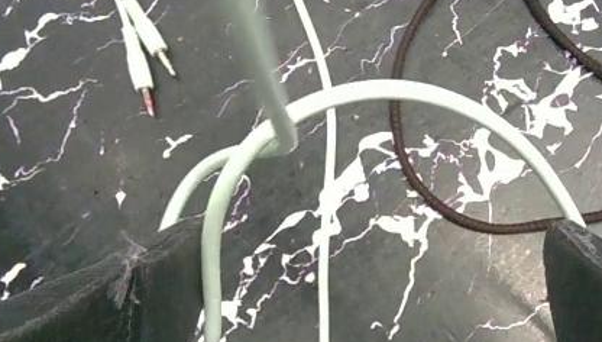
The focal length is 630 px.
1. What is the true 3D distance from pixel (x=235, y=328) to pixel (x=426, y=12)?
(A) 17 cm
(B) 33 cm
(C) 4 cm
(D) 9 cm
A
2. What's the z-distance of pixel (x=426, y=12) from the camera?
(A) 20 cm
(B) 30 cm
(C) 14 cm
B
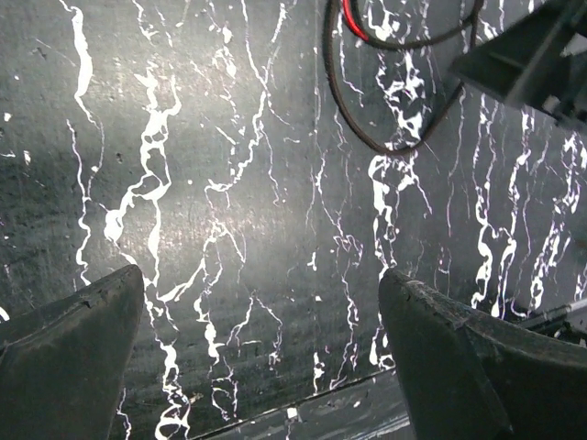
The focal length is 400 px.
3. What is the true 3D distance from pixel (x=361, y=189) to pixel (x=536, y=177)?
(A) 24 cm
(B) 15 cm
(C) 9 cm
A
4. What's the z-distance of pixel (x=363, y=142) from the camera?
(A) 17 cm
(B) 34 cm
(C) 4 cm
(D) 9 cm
B
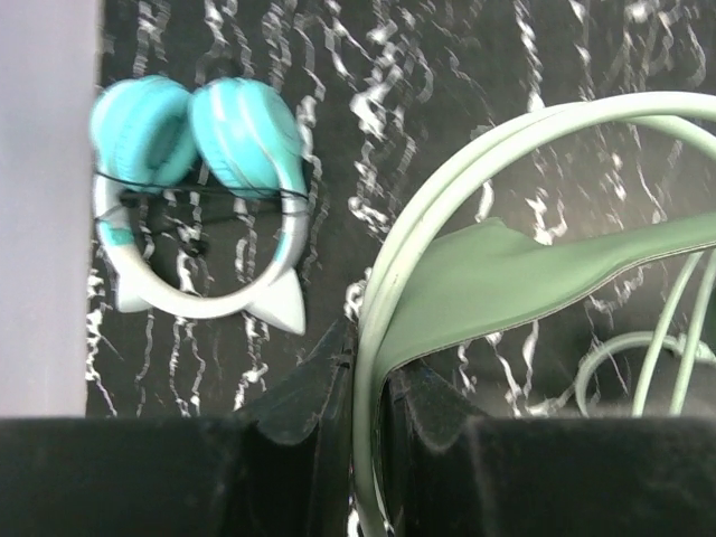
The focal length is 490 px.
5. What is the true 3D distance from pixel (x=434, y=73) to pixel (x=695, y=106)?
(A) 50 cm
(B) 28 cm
B
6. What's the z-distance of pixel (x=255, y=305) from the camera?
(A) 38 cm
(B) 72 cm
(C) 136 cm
A
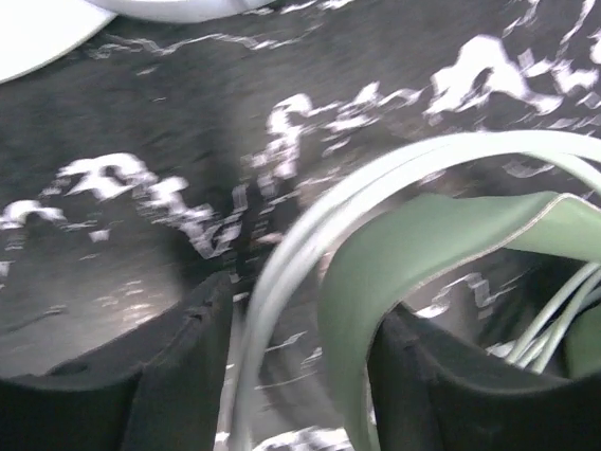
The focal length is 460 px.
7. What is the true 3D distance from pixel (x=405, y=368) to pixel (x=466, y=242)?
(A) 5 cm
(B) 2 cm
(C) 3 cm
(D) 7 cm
A
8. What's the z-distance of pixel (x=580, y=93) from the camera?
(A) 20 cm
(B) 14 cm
A
